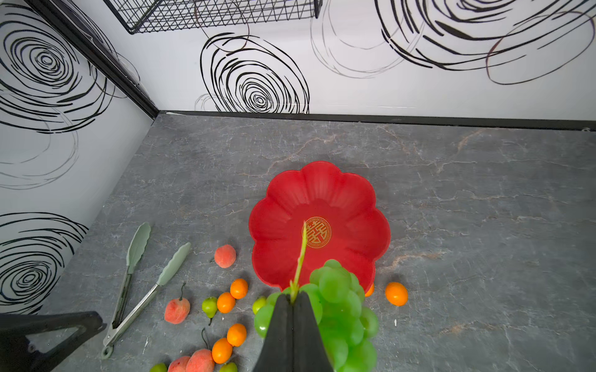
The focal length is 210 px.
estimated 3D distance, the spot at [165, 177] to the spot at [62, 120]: 29cm
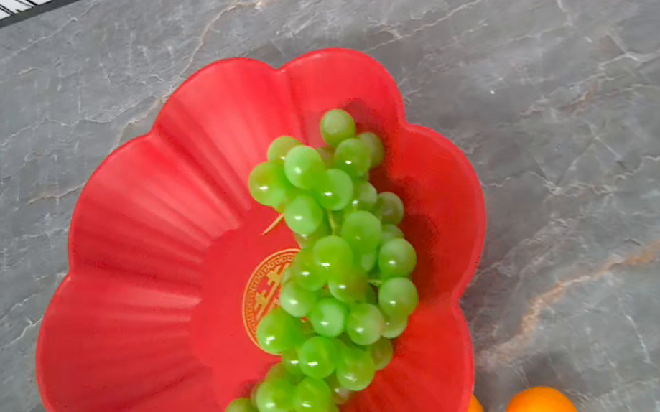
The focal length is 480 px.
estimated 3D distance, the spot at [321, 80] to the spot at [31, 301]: 27cm
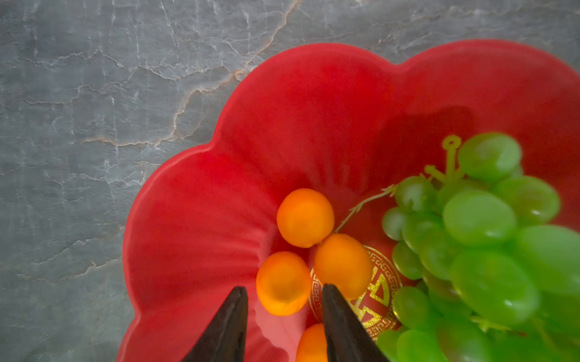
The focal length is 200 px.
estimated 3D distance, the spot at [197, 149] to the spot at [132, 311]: 15cm
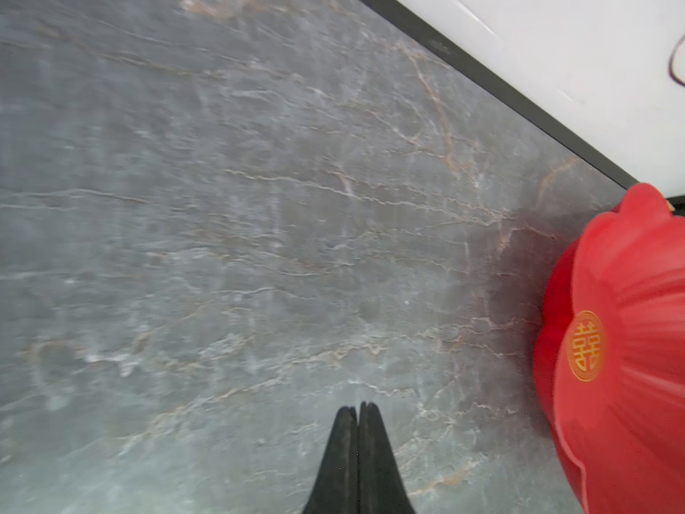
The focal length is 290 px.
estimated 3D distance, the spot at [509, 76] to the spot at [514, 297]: 18cm
